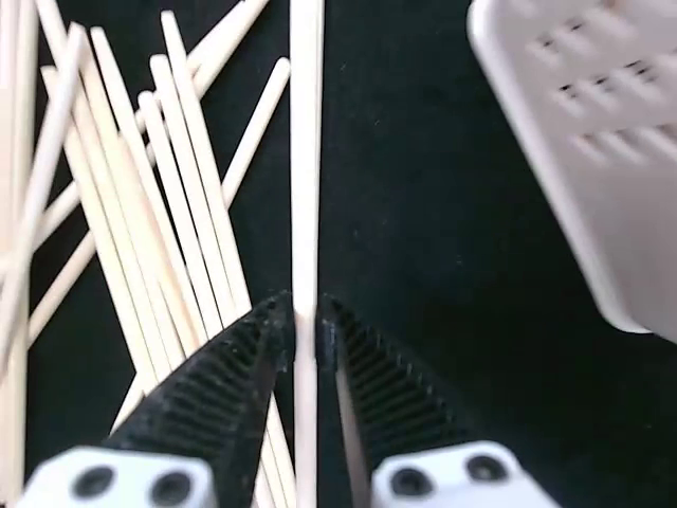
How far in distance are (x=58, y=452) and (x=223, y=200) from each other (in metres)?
0.117

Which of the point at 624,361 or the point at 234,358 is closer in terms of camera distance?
the point at 234,358

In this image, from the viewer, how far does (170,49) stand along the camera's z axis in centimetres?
16.1

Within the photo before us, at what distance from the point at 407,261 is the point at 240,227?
2.48 inches

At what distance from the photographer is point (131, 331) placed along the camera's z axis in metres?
0.176

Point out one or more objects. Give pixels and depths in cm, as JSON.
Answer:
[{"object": "basket", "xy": [592, 139], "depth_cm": 14.2}]

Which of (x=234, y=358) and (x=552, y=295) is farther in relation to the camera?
(x=552, y=295)

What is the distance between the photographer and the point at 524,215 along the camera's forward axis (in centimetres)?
17.7

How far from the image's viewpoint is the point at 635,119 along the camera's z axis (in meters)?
0.119

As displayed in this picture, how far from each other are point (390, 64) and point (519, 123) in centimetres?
5.0

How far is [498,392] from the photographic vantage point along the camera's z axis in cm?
19.0

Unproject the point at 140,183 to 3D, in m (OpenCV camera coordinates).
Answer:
(-0.068, -0.022, 0.169)

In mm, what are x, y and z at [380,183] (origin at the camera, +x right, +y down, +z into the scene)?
(17, -23, 173)

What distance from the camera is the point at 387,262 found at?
17.9cm

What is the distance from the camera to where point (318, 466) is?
19.2 centimetres

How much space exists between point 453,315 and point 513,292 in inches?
0.96

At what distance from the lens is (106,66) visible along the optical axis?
6.39 inches
